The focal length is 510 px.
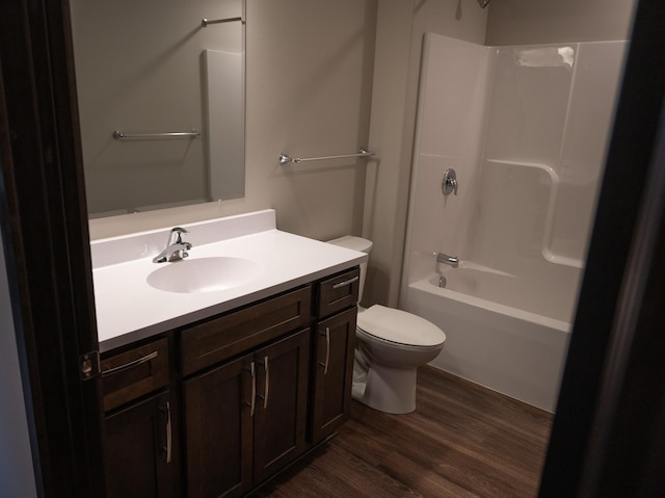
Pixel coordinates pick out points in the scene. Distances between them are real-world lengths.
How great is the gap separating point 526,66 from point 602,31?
1.39ft

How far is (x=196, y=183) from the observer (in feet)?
6.70

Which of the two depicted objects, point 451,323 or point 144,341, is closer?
point 144,341

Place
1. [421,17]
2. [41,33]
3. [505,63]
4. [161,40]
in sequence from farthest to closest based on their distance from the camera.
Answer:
[505,63]
[421,17]
[161,40]
[41,33]

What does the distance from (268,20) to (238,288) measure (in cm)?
118

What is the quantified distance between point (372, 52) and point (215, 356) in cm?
184

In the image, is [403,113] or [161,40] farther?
[403,113]

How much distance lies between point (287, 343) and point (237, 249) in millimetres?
477

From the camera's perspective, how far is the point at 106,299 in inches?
58.2

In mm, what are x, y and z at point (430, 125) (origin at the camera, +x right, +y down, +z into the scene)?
(539, -678, 2791)

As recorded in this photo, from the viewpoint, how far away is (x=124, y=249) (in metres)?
1.79

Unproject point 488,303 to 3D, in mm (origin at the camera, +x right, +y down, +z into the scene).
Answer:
(855, 295, 2781)

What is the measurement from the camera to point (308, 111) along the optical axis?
2398mm

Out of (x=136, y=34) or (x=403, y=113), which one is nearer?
(x=136, y=34)

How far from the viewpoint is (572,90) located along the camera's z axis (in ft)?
9.62

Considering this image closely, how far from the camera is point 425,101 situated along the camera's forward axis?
2.70 meters

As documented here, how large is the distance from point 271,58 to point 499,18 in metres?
1.77

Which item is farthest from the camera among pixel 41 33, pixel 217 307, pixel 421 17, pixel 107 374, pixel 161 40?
pixel 421 17

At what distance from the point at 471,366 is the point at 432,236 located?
2.61 feet

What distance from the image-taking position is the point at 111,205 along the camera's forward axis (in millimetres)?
1771

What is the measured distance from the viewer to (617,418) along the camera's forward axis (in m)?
0.31

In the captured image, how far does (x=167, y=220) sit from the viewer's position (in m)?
1.97

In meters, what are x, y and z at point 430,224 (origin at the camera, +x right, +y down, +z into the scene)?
(0.59, -0.15, 3.04)
